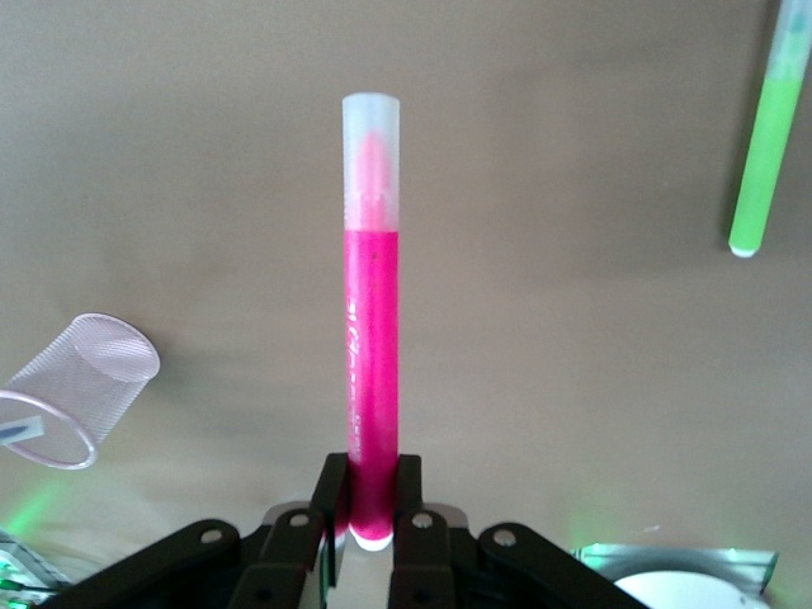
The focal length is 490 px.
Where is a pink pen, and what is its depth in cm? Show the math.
Position in the image: (371, 113)
Endpoints: (371, 93), (371, 550)
Span in pixels = 550 - 93 = 457 px
Actual span ≈ 13.1 cm
Distance = focal length * actual span / span in pixels = 490 * 13.1 / 457 = 14.0 cm
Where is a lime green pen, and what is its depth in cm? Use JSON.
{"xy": [788, 60], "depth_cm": 22.7}
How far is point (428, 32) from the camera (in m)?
0.249
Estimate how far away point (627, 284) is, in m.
0.320
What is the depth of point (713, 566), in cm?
49.9
